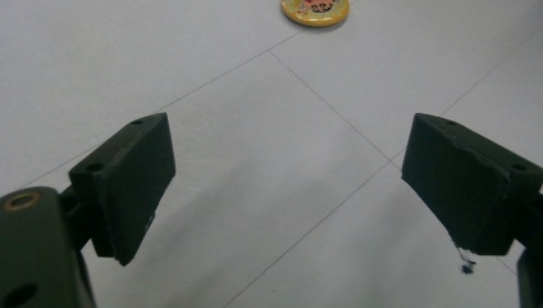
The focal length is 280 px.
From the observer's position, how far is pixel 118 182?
2.53 inches

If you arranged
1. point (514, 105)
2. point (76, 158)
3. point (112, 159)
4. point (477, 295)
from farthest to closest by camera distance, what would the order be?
point (514, 105) > point (76, 158) > point (477, 295) > point (112, 159)

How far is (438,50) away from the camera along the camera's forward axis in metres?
0.17

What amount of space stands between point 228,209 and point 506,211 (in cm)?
9.2

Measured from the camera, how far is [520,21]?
0.18 meters

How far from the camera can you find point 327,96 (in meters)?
0.15

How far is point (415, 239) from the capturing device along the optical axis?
4.55 inches

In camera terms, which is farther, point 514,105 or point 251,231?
point 514,105

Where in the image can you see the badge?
(314, 10)

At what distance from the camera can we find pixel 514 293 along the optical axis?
0.351ft

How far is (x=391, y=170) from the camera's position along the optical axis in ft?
0.43

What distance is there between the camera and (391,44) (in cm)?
16.9

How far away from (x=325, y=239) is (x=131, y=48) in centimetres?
15.1

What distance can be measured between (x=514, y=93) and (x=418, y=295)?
0.13 metres

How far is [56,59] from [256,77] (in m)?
0.11

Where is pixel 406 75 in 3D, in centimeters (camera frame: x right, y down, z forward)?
(7.7, -4.5, 15.7)

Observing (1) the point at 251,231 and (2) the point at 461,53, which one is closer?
(1) the point at 251,231

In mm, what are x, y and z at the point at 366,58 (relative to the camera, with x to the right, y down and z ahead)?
(56, -56, 163)
